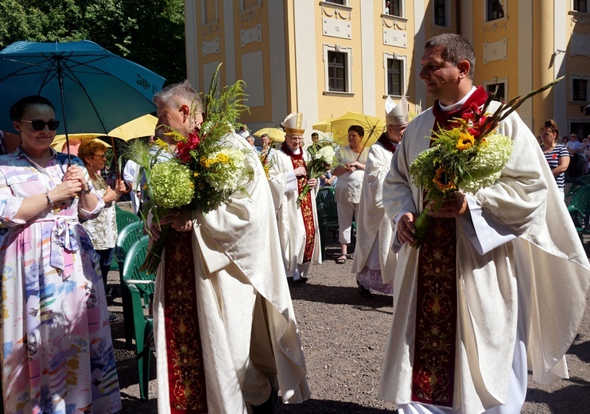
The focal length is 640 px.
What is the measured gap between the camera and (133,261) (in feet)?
15.5

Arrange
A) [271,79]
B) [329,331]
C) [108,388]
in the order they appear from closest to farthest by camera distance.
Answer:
[108,388], [329,331], [271,79]

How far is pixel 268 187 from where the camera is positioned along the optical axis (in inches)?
150

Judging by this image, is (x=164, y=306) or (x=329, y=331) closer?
(x=164, y=306)

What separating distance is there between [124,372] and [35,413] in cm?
147

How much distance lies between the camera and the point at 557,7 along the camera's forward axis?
24531 mm

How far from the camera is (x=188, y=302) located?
3.58m

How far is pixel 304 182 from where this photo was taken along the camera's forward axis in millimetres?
8539

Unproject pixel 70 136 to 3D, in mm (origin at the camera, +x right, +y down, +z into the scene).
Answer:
(-2317, -726, 6559)

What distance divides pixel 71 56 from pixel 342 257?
259 inches

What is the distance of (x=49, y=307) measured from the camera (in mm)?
3580

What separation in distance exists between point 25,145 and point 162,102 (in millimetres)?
837

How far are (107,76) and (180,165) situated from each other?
1.21m

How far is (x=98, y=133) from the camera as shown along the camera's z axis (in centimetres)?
436

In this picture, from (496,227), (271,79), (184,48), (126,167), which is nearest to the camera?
(496,227)

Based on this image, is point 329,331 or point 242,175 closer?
point 242,175

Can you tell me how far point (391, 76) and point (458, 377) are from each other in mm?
23143

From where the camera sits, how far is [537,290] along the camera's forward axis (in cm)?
359

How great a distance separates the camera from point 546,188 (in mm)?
3176

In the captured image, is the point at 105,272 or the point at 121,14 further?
the point at 121,14

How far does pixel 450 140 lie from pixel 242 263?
1.32 m

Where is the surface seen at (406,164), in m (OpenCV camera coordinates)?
(0.65, -0.25, 3.71)

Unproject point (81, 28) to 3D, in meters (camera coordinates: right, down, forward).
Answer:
(-8.72, -7.29, 25.97)
